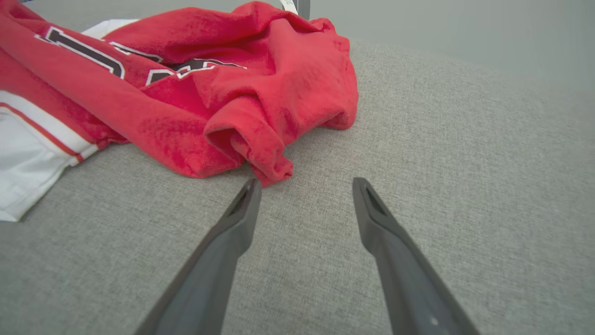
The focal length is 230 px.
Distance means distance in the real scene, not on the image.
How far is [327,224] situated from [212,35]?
18.3cm

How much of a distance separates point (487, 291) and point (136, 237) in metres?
0.197

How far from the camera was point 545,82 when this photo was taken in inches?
9.83

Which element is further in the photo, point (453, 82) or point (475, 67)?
point (475, 67)

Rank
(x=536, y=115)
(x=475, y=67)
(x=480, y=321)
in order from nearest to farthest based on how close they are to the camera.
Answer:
(x=480, y=321) → (x=536, y=115) → (x=475, y=67)

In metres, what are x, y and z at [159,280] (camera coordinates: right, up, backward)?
(-0.073, -0.060, -0.118)

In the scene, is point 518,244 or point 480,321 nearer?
point 480,321

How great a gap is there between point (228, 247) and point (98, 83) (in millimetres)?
146

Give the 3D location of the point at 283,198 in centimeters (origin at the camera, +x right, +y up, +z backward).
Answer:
(-0.8, -2.0, -14.4)

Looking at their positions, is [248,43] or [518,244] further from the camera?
[248,43]

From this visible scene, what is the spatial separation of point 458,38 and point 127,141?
25.82 inches

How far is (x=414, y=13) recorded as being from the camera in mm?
499

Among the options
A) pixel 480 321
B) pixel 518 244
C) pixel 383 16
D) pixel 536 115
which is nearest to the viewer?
pixel 480 321

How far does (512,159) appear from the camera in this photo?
17.1 centimetres

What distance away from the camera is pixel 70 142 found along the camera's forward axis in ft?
0.470

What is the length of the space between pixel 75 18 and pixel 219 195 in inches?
14.34

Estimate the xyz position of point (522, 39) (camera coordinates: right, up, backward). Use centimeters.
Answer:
(48.4, 27.2, -46.6)

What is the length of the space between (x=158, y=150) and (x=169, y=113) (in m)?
0.024

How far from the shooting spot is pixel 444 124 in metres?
0.189

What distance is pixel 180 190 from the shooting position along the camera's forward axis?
0.145 m

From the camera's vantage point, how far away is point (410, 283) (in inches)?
2.42

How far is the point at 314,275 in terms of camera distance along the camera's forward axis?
0.398ft

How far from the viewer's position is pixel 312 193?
147 millimetres
